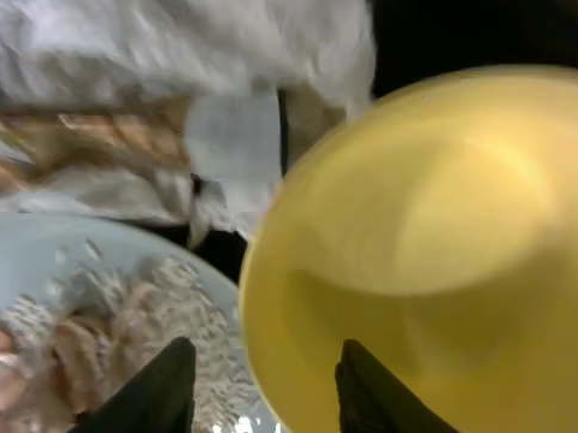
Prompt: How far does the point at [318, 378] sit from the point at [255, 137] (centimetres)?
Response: 7.9 centimetres

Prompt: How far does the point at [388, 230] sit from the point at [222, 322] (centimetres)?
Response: 7.0 centimetres

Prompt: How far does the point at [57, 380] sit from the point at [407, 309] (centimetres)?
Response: 13.6 centimetres

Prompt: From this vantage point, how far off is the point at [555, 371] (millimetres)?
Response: 129 millimetres

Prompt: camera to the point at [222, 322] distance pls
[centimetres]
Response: 14.6 centimetres

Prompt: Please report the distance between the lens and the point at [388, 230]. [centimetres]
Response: 13.8 centimetres

